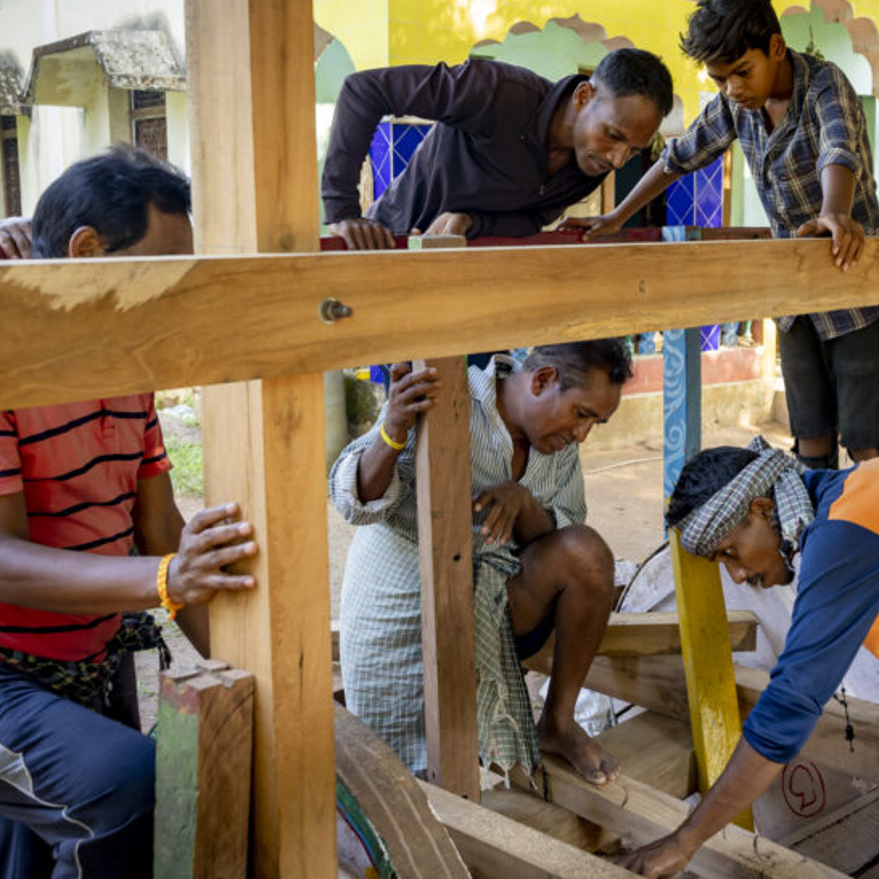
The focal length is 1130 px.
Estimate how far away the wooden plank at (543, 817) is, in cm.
254.1
